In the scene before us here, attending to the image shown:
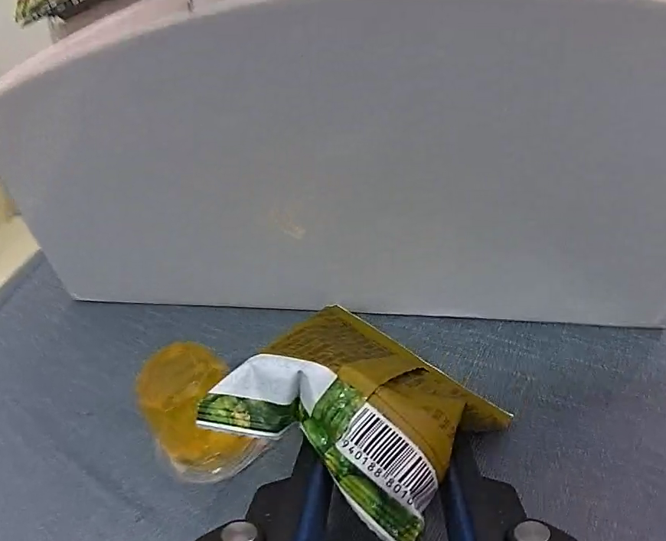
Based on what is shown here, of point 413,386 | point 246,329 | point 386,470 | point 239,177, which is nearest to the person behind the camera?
point 386,470

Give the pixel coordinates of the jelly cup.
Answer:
(187, 419)

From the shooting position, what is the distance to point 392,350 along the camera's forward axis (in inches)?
5.18

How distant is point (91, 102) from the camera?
140 millimetres

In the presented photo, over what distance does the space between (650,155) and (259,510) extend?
13.4cm

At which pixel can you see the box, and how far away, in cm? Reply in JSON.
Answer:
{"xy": [374, 163], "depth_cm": 13.6}

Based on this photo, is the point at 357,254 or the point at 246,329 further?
the point at 246,329

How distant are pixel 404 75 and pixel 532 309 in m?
0.096

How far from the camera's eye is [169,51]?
0.123 m

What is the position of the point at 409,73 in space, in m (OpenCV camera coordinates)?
(0.019, -0.052, 0.114)

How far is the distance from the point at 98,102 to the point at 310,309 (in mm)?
114

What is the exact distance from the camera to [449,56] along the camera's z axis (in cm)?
10.8

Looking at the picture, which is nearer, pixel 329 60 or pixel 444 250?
pixel 329 60

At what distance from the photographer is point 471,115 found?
11.8 cm

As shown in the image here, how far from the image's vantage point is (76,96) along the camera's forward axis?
0.456 feet

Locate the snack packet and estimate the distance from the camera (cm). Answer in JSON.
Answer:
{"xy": [367, 408], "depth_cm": 10.1}

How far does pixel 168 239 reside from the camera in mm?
179

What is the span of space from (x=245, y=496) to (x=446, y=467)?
0.069 m

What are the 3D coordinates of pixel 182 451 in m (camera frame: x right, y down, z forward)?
(-0.049, 0.056, 0.136)

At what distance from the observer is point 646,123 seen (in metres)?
0.103
